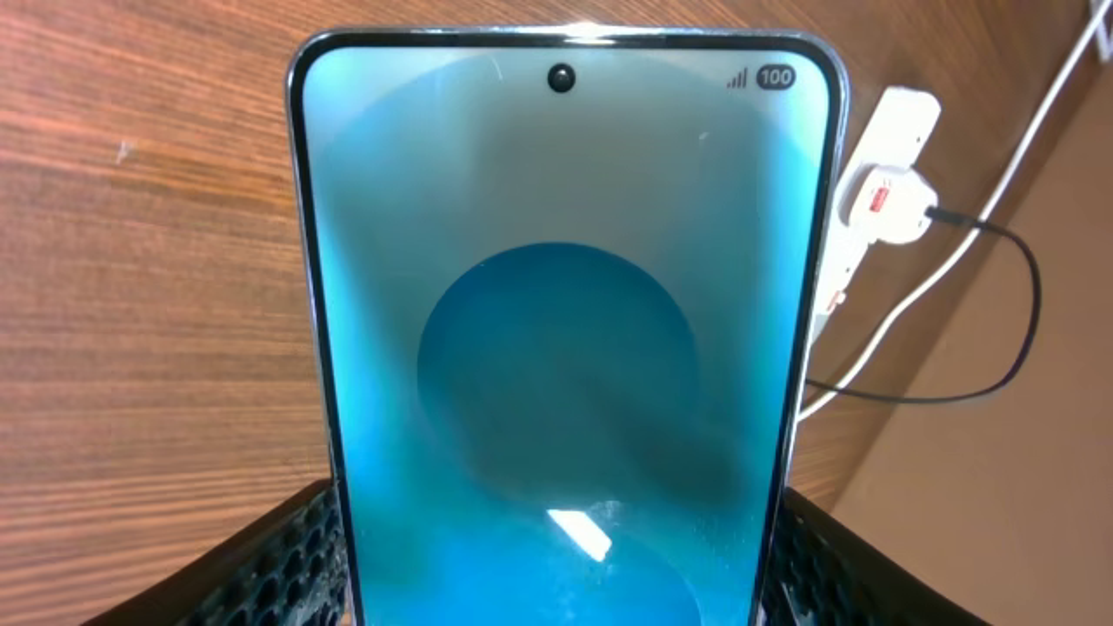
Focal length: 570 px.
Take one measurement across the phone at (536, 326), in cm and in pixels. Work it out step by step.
Physical span ≈ 7.1 cm
Opposite edges: (315, 326), (807, 326)
Span in pixels = 807 - 315 = 492 px
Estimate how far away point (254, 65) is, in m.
0.19
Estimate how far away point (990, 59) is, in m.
0.48
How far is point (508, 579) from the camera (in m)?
0.10
